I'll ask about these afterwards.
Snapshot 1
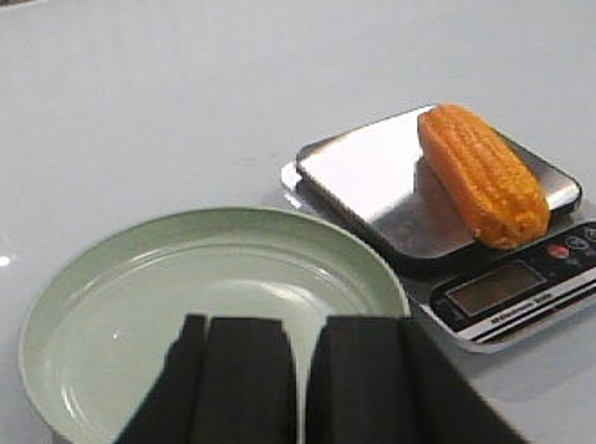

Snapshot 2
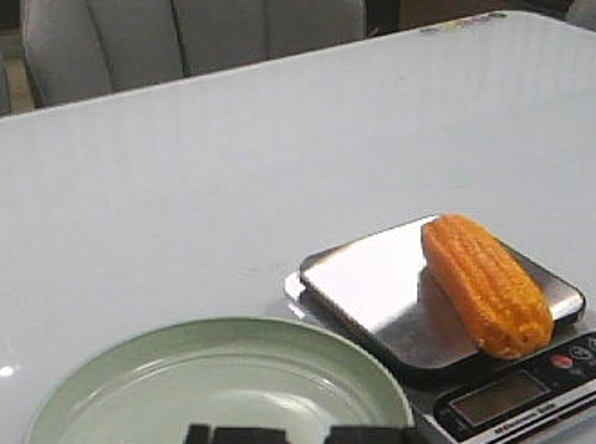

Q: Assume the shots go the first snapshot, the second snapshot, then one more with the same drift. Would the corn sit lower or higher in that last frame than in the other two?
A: lower
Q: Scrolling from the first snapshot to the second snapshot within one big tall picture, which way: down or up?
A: up
